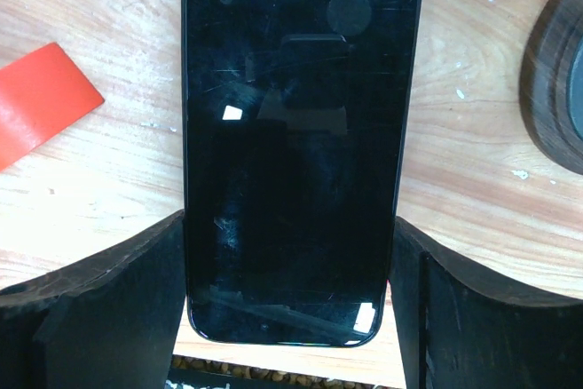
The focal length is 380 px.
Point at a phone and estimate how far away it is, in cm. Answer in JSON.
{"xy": [301, 28], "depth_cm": 11.1}
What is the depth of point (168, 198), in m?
0.152
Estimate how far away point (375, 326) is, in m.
0.137
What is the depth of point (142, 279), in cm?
10.1
